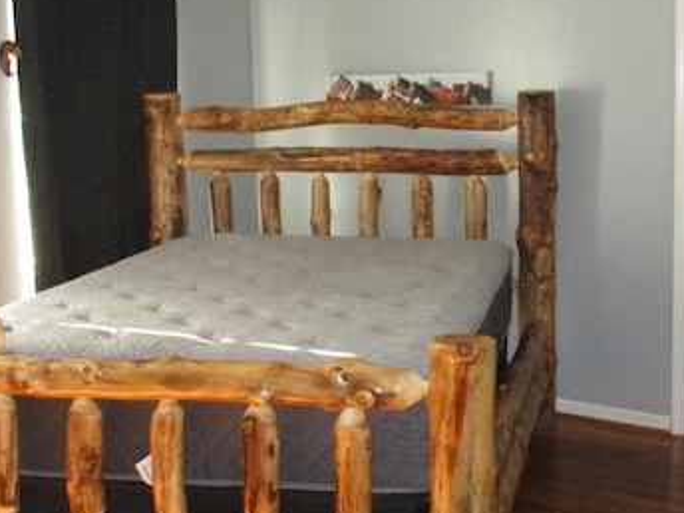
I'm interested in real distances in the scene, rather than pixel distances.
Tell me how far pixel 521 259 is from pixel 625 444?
869 mm

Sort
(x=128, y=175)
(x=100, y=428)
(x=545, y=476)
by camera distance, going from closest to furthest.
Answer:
(x=100, y=428)
(x=545, y=476)
(x=128, y=175)

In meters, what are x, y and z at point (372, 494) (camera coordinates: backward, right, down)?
(-2.19, 0.07, 0.53)

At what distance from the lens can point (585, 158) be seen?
3.96m

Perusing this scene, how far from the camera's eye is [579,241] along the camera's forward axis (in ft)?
13.3

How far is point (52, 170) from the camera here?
4.00m

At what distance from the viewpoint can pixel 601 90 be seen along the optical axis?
12.7 ft

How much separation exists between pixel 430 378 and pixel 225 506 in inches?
25.0

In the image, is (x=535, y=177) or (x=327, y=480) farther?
(x=535, y=177)

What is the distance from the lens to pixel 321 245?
3754 mm

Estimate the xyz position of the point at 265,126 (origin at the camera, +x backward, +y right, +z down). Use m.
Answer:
(-4.06, -0.32, -0.55)

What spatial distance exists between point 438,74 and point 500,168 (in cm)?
71

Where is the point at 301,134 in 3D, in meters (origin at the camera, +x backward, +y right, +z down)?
(-4.69, -0.19, -0.59)

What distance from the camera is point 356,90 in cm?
449

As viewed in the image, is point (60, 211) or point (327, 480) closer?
point (327, 480)

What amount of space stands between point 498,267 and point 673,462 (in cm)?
109

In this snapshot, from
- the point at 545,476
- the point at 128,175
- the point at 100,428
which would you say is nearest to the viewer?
the point at 100,428

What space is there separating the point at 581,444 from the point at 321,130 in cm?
190

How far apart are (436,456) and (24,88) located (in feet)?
8.48

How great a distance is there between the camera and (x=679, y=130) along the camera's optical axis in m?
3.70

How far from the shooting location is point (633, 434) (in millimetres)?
3964

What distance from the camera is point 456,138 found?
167 inches

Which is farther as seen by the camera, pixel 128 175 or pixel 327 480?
pixel 128 175
